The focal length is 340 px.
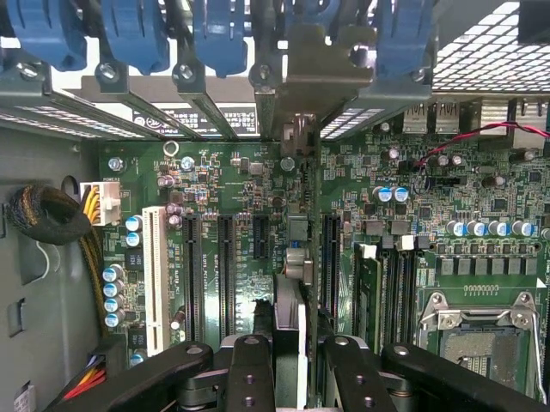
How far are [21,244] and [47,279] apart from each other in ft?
0.08

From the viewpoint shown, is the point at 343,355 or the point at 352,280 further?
the point at 352,280

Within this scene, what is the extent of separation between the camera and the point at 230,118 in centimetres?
19.7

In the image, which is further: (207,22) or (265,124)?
(265,124)

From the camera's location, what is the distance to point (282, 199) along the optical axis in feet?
0.66

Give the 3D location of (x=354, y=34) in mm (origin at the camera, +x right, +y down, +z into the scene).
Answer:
(19, -42, 80)

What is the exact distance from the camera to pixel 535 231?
205 mm

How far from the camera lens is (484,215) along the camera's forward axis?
0.668 feet

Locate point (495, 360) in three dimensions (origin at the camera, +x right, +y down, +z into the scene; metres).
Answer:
(0.139, 0.095, 0.210)

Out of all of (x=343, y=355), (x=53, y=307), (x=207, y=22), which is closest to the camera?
(x=207, y=22)

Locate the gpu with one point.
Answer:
(292, 257)

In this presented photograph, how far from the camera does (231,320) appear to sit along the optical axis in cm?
20.4

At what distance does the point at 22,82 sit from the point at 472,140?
0.21 m

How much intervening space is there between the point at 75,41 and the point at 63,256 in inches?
5.18

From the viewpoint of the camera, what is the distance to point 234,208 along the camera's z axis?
7.88 inches

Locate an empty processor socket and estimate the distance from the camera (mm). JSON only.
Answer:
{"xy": [477, 342], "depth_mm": 209}

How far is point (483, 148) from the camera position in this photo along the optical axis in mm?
195

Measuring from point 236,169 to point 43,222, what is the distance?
99 mm

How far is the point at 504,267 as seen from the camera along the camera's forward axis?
0.20 meters

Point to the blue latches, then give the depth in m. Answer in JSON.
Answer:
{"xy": [218, 33], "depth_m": 0.075}
